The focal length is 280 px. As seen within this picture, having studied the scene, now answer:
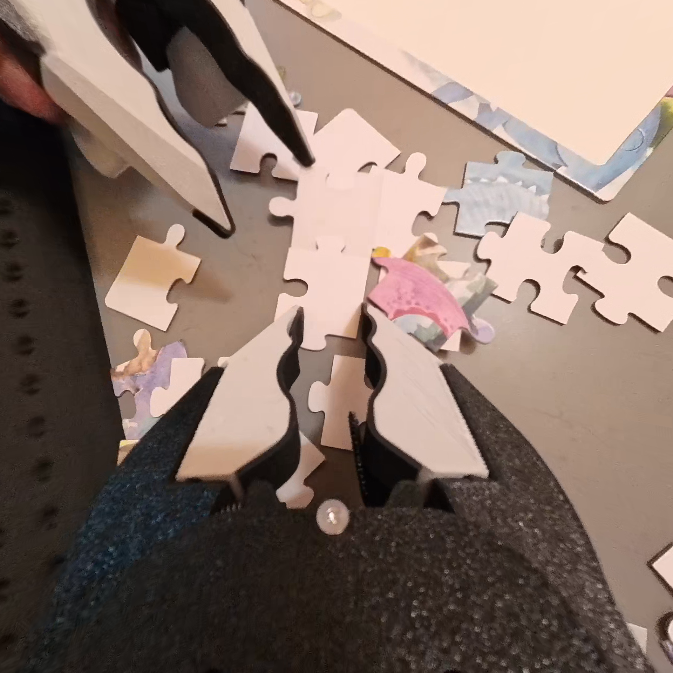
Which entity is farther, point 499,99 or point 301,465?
point 499,99

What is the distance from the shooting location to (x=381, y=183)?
0.166 m

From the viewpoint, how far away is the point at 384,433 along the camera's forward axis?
71 mm

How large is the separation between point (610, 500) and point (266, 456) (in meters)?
0.162

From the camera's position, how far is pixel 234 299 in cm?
16.3

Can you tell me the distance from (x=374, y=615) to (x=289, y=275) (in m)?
0.145

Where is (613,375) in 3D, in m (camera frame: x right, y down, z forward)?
(0.136, 0.019, 0.138)

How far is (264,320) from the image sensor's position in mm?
159

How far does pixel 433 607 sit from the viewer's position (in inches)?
1.63

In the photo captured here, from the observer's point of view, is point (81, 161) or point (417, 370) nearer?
point (417, 370)

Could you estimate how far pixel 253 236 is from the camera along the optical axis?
16.9 cm

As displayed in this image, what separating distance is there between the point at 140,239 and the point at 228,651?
201 mm

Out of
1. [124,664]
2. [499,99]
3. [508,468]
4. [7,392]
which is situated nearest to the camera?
[124,664]

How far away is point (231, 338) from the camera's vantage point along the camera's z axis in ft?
0.522

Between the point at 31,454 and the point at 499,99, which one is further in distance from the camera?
the point at 499,99

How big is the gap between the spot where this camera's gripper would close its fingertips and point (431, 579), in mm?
122

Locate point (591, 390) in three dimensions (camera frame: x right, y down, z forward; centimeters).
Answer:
(12.5, 2.6, 13.8)

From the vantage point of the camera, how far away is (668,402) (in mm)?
134

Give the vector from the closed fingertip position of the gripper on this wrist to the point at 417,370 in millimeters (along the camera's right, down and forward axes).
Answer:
(27, 26, -61)

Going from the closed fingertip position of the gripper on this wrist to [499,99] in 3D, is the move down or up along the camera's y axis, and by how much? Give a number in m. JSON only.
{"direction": "up", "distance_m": 0.126}

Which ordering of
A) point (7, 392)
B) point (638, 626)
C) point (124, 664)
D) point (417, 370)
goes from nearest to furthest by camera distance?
point (124, 664) < point (417, 370) < point (638, 626) < point (7, 392)

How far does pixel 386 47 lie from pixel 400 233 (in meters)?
0.130

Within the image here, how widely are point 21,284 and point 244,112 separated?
0.164 m

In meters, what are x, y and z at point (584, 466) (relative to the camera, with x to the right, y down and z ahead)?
(0.117, 0.061, 0.133)

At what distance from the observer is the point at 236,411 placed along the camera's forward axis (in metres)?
0.077

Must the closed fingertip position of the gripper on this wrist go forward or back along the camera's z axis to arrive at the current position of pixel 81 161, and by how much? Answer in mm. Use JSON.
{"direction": "forward", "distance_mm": 36}

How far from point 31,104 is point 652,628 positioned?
0.343m
